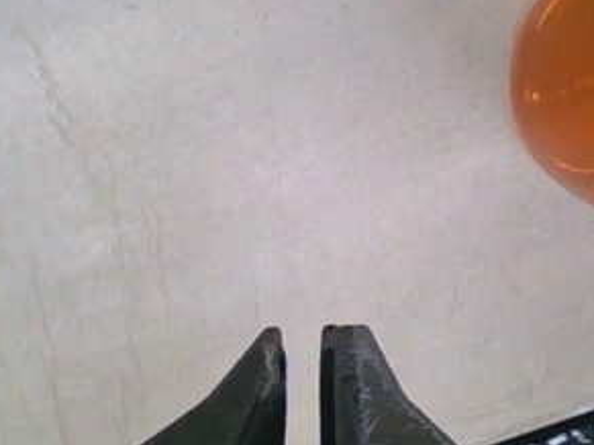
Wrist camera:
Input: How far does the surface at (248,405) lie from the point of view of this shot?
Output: Approximately 110 millimeters
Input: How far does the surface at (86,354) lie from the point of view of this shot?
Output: Approximately 331 millimeters
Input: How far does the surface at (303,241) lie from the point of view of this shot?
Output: Approximately 312 millimeters
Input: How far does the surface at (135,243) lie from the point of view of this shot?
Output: Approximately 312 millimeters
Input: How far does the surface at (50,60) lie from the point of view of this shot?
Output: Approximately 284 millimeters
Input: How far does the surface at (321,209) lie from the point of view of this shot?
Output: Approximately 307 millimeters
